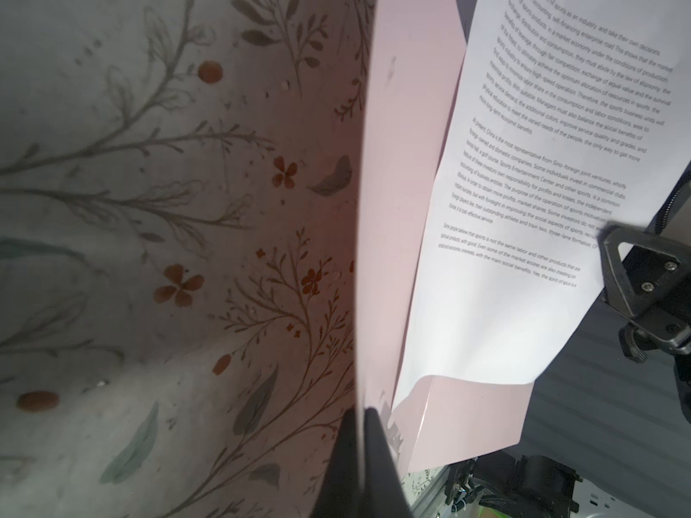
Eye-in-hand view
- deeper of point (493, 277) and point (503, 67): Point (493, 277).
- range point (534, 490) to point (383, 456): 50.2cm.
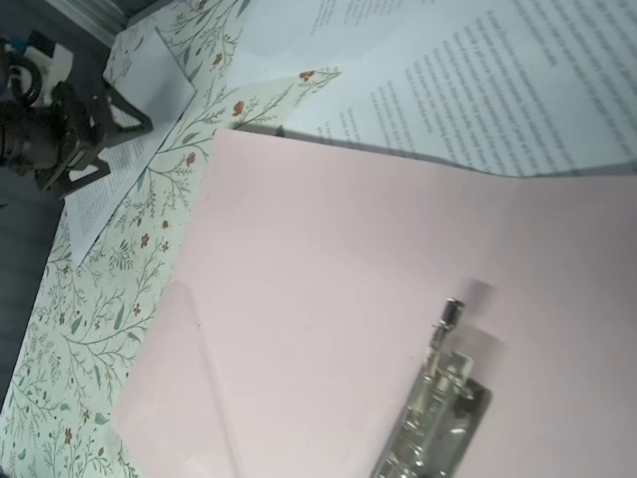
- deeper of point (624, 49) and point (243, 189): Point (243, 189).
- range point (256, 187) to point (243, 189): 1.7cm.
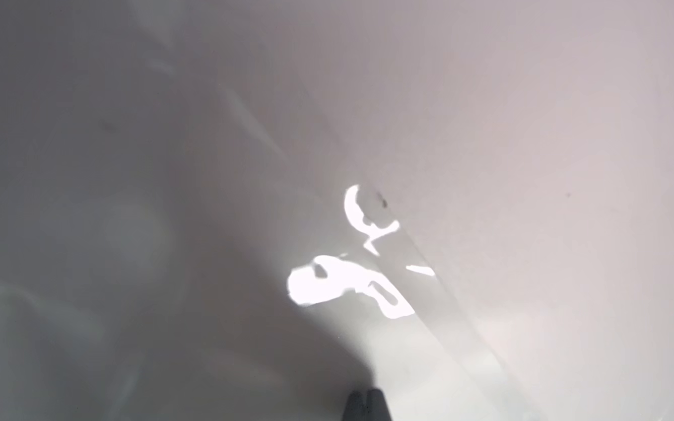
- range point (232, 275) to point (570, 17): 8.5cm.
